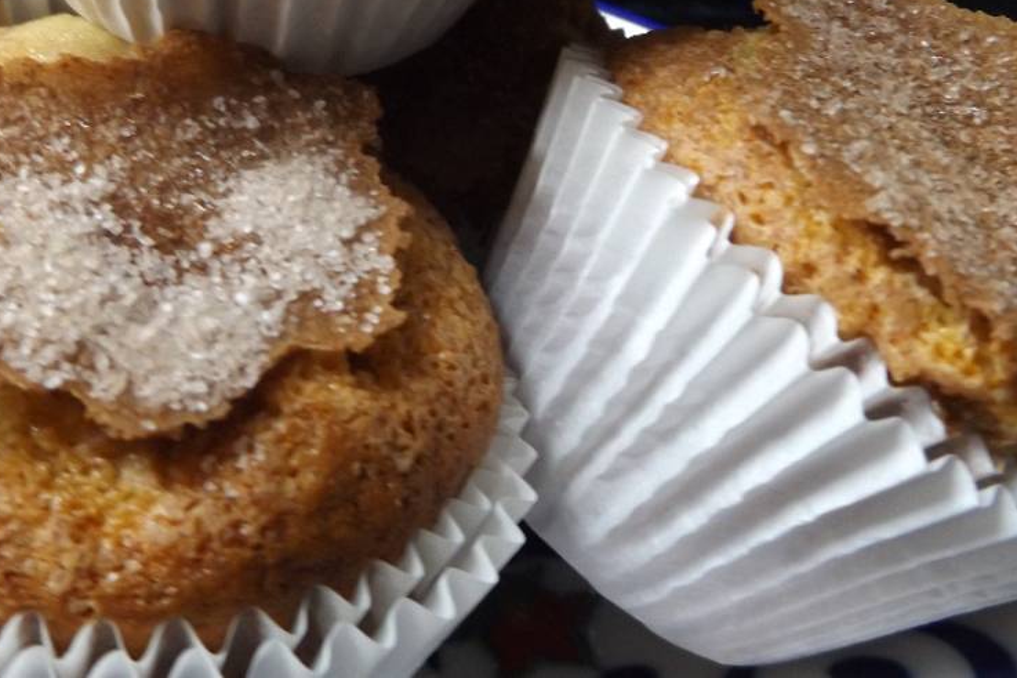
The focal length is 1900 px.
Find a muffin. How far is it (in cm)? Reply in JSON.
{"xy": [87, 329], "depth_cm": 15.2}
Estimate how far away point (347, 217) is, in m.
0.166
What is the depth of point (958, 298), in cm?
15.5
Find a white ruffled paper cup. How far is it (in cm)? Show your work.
Location: (737, 421)
Edges: (508, 213), (945, 615)
Size in the image = √((945 - 508)² + (615 - 213)²) = 594 px
Actual size ≈ 5.4 cm
Depth = focal length · actual size / size in the image = 1900 · 5.4 / 594 = 17.3 cm
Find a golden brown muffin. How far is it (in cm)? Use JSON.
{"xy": [44, 449], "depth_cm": 15.4}
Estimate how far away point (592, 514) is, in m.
0.185
